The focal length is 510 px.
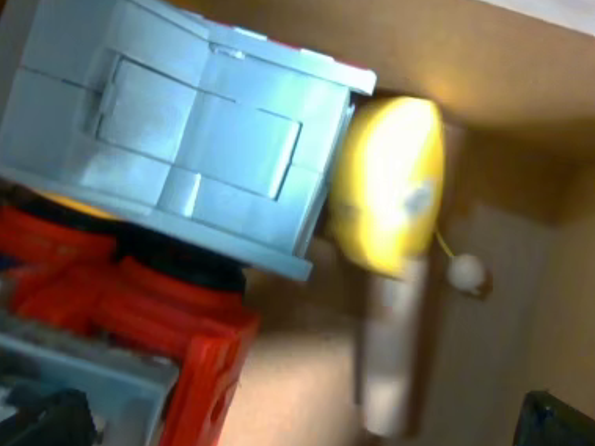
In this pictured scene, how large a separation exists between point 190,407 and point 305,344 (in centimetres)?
5.9

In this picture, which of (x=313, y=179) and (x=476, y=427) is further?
(x=476, y=427)

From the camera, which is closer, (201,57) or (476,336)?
(201,57)

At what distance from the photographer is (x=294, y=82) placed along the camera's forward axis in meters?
0.11

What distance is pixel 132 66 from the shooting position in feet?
0.35

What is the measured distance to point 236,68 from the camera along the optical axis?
11.1 centimetres

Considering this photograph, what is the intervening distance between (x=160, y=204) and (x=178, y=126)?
1.8 cm

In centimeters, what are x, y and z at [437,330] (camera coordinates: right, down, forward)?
(4.5, 3.5, 16.3)

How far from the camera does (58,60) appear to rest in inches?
4.21

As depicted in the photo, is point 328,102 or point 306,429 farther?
point 306,429

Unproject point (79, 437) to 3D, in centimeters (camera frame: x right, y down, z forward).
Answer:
(-4.1, 4.0, 9.4)

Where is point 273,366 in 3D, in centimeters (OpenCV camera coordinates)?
(-0.8, 4.8, 16.8)

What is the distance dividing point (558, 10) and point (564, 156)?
0.08 metres

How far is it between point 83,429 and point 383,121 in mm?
93

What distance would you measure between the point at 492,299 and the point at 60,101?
13.4 cm

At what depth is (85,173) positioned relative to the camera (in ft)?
0.36

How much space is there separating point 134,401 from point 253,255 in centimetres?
3.9

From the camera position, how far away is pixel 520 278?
16.0cm

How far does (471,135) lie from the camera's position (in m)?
0.16

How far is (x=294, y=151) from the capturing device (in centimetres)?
11.3

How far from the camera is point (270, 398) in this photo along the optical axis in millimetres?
169
